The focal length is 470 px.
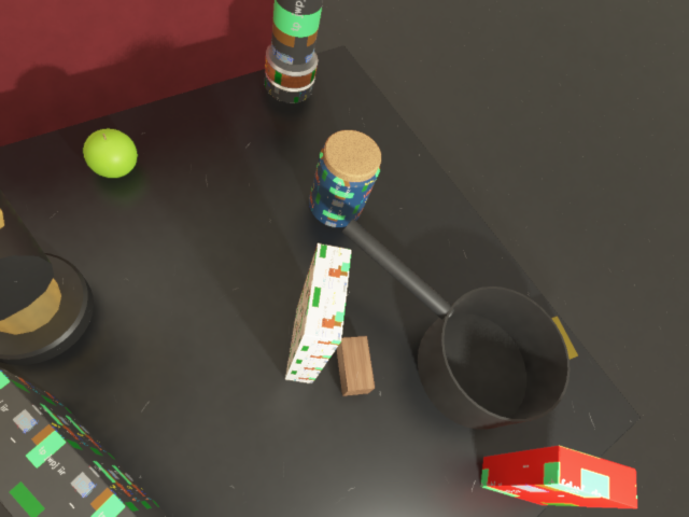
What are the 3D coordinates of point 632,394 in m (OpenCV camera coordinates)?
(0.931, 0.440, 1.534)

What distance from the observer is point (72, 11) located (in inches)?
29.85

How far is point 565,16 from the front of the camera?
240.4 cm

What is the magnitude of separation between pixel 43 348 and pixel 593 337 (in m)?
1.60

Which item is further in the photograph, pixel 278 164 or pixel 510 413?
pixel 278 164

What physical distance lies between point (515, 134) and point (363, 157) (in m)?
1.54

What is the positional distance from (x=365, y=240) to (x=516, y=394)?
0.31m

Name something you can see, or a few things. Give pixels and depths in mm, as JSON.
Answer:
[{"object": "box", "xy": [561, 478], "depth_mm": 458}, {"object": "block", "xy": [354, 366], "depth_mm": 601}, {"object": "pot", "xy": [482, 349], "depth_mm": 681}]

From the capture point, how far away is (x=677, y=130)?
2180mm

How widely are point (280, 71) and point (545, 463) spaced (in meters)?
0.65

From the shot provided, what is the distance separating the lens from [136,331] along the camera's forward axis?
600 mm

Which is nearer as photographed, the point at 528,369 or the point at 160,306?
the point at 160,306

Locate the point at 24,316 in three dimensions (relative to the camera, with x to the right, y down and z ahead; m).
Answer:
(-0.344, 0.062, 0.509)

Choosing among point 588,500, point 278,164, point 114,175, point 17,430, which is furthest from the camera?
point 278,164

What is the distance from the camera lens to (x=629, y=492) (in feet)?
1.53

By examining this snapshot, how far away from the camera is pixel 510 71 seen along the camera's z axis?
2.13 m

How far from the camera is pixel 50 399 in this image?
498 millimetres

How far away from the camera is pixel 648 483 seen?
1414mm
